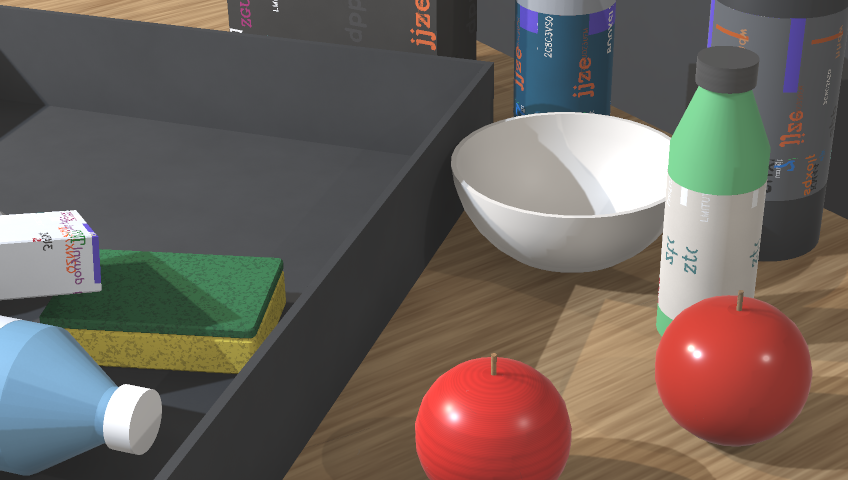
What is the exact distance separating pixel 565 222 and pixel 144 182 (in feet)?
1.004

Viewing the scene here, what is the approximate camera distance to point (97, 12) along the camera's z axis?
1.227 meters

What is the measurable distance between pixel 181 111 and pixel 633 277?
14.21 inches

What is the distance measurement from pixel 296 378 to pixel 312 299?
0.038 m

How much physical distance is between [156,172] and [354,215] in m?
0.148

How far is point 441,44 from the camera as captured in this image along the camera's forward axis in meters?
0.950

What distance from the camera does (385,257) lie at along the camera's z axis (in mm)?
771

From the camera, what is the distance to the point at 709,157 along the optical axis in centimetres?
71.0

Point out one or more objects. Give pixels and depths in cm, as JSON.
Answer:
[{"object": "sponge", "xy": [174, 310], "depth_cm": 74.6}]

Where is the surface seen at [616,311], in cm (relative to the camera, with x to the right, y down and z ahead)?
(10.7, 4.0, 79.9)

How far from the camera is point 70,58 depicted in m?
1.023

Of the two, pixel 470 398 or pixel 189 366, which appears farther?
pixel 189 366

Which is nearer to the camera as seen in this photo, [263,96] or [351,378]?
[351,378]

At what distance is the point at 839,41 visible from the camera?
79.1cm

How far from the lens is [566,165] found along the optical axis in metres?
0.899

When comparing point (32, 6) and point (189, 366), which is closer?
point (189, 366)

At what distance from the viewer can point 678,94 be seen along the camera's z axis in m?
1.278

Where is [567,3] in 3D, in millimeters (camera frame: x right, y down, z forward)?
(92, -151, 922)
